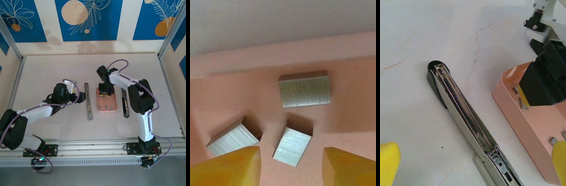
Shift needed to aim at the staples at (304, 89), excluding any forward motion? right by 0.5 cm / up by 2.7 cm
Depth reading at the staples at (304, 89)? 9.0 cm
